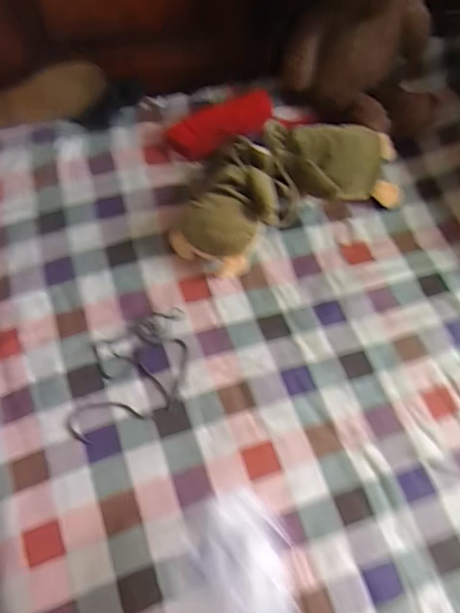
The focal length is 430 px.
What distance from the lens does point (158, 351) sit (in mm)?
666

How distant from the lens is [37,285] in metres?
0.683

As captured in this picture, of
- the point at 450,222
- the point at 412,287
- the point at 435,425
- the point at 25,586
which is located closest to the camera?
the point at 25,586

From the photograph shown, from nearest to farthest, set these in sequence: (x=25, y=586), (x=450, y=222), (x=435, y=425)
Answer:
1. (x=25, y=586)
2. (x=435, y=425)
3. (x=450, y=222)

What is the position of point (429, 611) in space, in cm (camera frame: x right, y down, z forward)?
(26.2, 40.2, 56.0)

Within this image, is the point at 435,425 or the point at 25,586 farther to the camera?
the point at 435,425

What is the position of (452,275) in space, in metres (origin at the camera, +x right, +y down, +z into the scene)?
(0.398, -0.056, 0.761)

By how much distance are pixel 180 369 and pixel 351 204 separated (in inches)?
16.92

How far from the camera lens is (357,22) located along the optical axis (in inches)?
29.34

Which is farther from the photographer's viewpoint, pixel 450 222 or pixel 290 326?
pixel 450 222

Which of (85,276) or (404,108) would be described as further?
(404,108)

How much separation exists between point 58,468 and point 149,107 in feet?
2.162

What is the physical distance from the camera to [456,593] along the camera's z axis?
572 millimetres

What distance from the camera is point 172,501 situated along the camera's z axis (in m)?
0.589

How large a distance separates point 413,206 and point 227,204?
1.279 feet

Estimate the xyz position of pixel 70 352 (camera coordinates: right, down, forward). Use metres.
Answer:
(-0.244, 0.070, 0.651)

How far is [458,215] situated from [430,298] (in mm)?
209

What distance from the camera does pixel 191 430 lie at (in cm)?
62.4

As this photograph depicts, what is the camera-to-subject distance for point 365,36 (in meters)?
0.766

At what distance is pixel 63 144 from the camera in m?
0.769

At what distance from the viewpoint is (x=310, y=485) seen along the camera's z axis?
1.985 feet

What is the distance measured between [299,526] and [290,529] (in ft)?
0.043

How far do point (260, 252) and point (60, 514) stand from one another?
1.689ft
